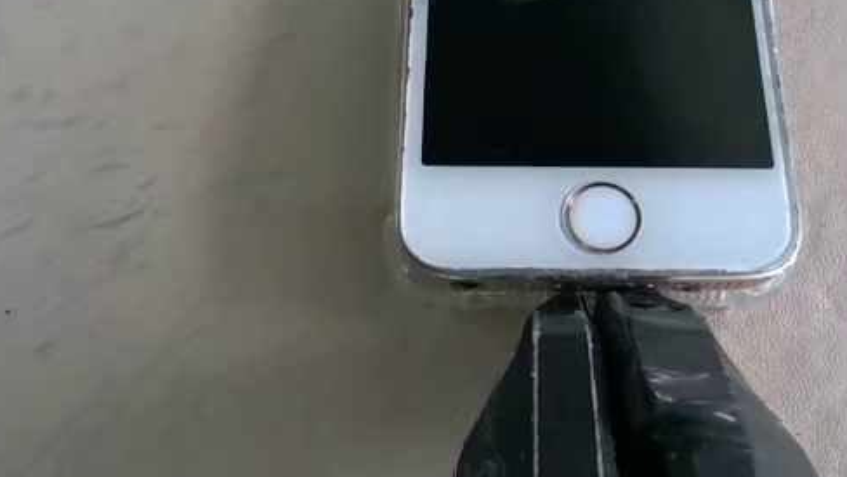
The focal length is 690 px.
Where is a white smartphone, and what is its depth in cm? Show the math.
Position in the image: (596, 134)
Edges: (407, 60), (774, 60)
Size in the image = 774 − 407 = 367 px
Real size ≈ 5.7 cm
Distance = focal length × real size / size in the image = 690 × 5.7 / 367 = 10.7 cm
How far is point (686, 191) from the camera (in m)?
0.099
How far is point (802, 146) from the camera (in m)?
0.117
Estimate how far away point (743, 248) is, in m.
0.098
